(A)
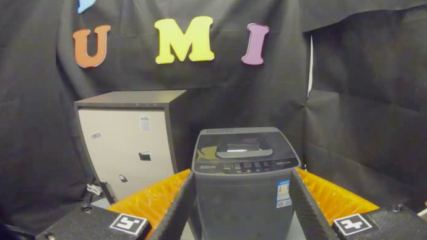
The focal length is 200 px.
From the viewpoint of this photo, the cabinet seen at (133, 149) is 61 cm away.
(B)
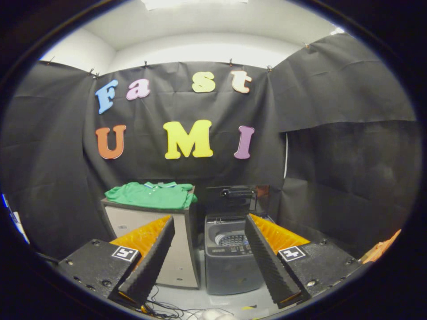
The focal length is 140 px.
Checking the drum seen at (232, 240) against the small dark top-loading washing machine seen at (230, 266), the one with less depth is the small dark top-loading washing machine.
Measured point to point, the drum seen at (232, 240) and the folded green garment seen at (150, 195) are 50 cm apart.
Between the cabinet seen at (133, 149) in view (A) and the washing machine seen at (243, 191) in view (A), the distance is 38 cm.
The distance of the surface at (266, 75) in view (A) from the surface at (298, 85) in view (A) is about 19 cm.
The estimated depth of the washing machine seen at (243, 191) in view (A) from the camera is 59 cm.
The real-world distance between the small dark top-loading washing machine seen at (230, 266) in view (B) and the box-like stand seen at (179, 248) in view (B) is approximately 27 cm.
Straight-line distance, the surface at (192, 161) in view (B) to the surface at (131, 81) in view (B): 100 cm.
